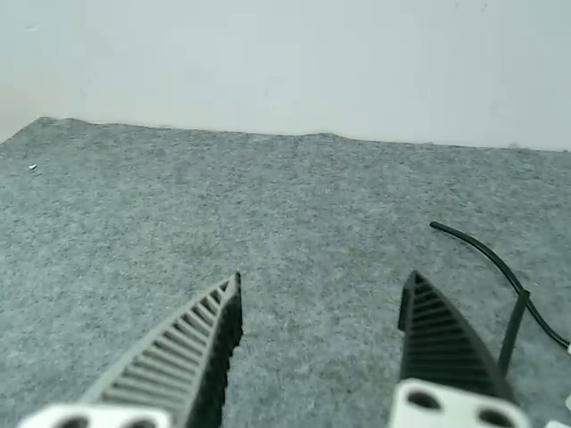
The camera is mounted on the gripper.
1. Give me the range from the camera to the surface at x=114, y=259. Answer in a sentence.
I'd say 31.5 centimeters.
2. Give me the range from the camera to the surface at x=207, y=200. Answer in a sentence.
I'd say 36.3 centimeters.
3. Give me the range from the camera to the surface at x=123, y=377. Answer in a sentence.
I'd say 8.3 centimeters.
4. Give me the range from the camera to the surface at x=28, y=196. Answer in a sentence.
I'd say 39.2 centimeters.
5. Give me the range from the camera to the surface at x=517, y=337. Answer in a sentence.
I'd say 23.4 centimeters.
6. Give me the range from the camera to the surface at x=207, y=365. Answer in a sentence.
I'd say 8.7 centimeters.
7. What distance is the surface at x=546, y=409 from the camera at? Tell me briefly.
Looks like 20.1 centimeters.
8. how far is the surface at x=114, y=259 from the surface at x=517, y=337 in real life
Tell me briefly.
roughly 28.2 centimeters
